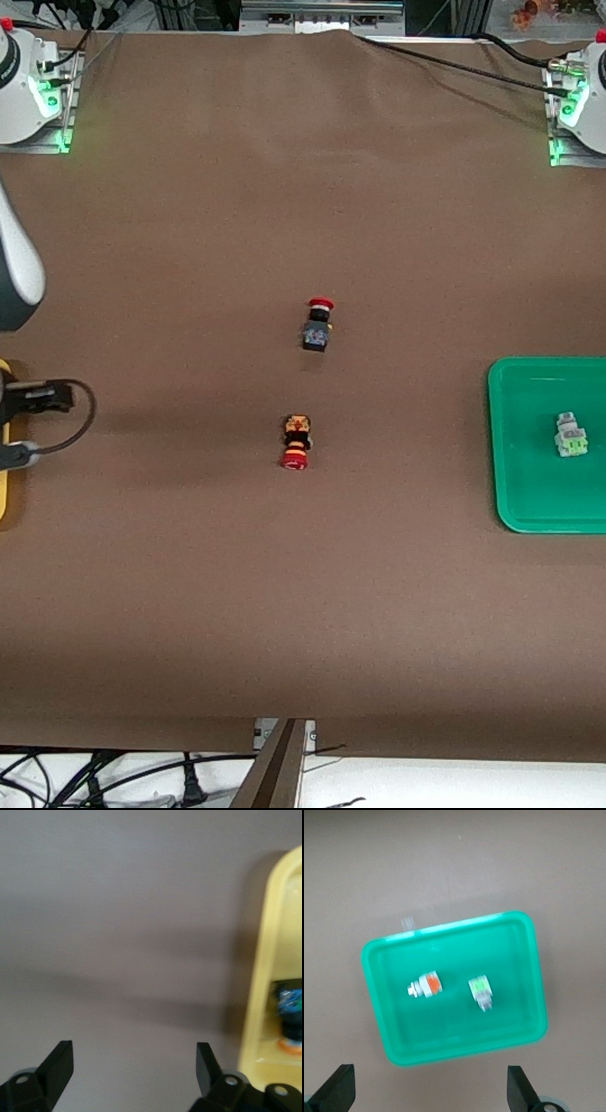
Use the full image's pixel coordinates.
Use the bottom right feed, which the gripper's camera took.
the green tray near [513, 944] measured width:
33.4 cm.
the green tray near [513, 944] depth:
51.1 cm.
